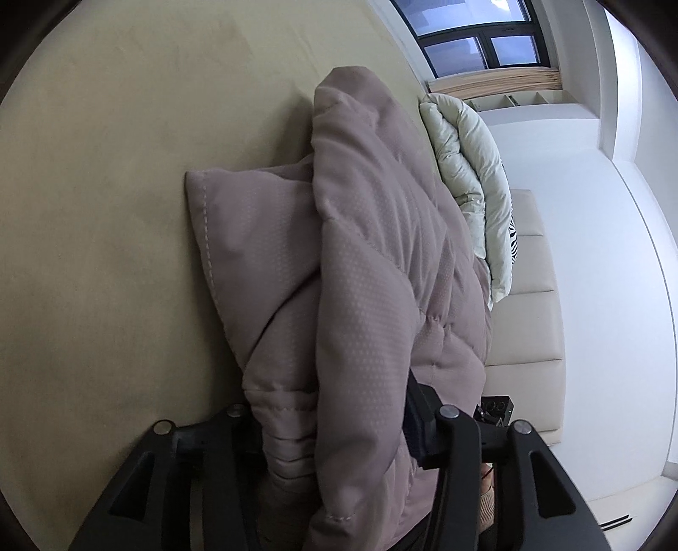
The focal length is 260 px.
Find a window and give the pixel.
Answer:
(479, 38)

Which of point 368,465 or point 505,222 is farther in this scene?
point 505,222

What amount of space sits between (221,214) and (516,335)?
1604 mm

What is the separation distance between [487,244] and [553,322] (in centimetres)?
85.4

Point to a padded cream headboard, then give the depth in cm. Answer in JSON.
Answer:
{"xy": [529, 321], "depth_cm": 122.5}

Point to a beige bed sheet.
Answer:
(106, 203)

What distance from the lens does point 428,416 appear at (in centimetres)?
7.8

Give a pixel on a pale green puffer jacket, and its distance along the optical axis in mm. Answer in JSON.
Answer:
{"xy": [470, 169], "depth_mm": 829}

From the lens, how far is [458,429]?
2.70 inches

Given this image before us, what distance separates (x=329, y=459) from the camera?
7.0cm

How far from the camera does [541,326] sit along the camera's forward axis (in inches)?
46.39

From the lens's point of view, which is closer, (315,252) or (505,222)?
(315,252)

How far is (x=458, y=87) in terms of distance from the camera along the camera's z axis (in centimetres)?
184.9

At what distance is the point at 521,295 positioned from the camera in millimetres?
1306

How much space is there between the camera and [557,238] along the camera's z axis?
1.369 m

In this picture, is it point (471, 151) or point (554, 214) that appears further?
point (554, 214)

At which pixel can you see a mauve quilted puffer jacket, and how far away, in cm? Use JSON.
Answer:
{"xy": [364, 271], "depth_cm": 8.5}

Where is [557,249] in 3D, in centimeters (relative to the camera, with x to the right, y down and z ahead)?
(154.9, -28.8, 134.5)

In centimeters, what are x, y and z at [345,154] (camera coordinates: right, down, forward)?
(0.3, -6.0, 10.4)

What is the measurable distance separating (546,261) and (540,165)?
3.562ft

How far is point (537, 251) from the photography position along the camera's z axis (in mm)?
1338
